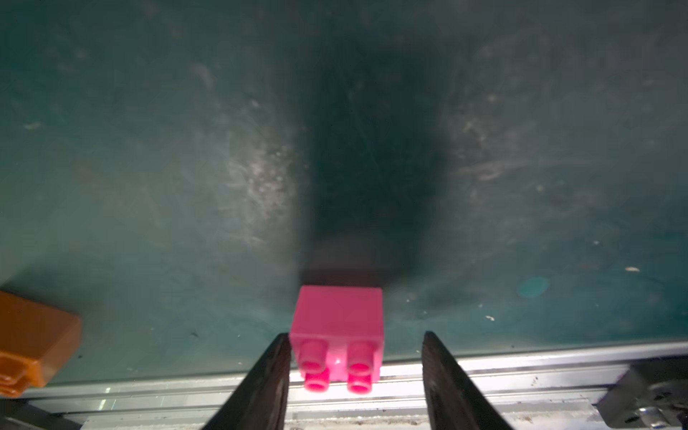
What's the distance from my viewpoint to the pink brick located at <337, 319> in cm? 8.4
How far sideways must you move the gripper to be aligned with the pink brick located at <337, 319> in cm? left 0.5
